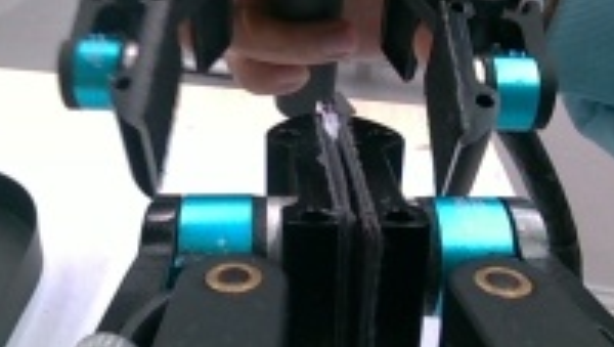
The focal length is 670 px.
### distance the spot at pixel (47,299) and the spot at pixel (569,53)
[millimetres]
287

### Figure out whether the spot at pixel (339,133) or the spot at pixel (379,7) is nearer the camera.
spot at pixel (339,133)

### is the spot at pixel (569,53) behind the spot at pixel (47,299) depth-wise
no

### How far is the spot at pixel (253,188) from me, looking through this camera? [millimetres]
469

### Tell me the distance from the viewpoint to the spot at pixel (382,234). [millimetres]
81

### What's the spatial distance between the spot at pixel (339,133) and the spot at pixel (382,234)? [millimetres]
28

